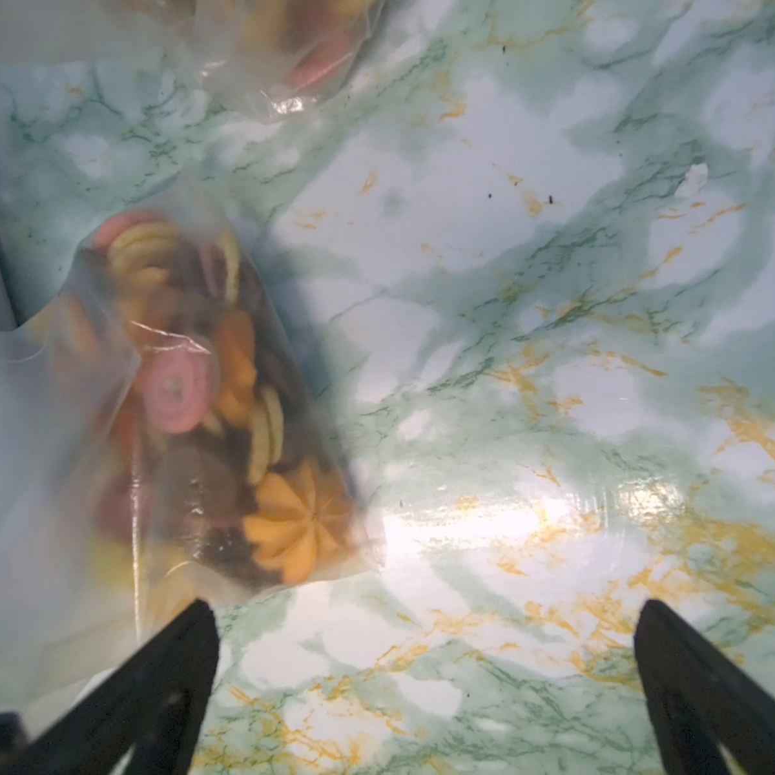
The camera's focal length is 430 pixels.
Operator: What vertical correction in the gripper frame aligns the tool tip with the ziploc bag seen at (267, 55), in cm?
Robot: 11.8 cm up
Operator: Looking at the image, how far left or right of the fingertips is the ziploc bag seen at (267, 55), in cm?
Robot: 5.7 cm to the left
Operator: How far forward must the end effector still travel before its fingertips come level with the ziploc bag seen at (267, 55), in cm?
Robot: 13.4 cm
